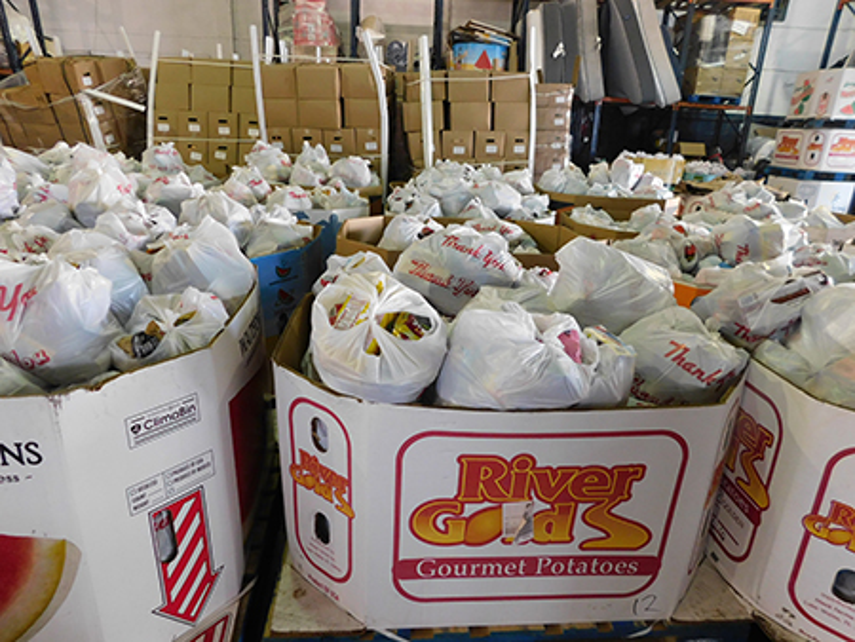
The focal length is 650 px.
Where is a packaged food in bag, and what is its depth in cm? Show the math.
Pixel: (515, 359)
Opposite edges: (445, 361), (597, 359)
Size in the image = √((597 - 445)² + (361 - 359)²) = 152 px
True size ≈ 36.0 cm
Distance = focal length · true size / size in the image = 650 · 36.0 / 152 = 153.9 cm
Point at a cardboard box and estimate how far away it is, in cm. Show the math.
Pixel: (472, 506)
Opposite edges: (285, 487), (703, 521)
Size in the image = √((703 - 285)² + (521 - 487)²) = 419 px
True size ≈ 107.0 cm
Distance = focal length · true size / size in the image = 650 · 107.0 / 419 = 166.0 cm
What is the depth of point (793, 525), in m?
1.67
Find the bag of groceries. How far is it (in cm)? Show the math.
Pixel: (377, 339)
Opposite edges: (316, 299), (436, 377)
Size in the image = √((436 - 316)² + (377 - 299)²) = 143 px
True size ≈ 33.3 cm
Distance = focal length · true size / size in the image = 650 · 33.3 / 143 = 151.4 cm
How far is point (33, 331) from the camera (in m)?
1.63
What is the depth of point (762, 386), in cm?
172.6
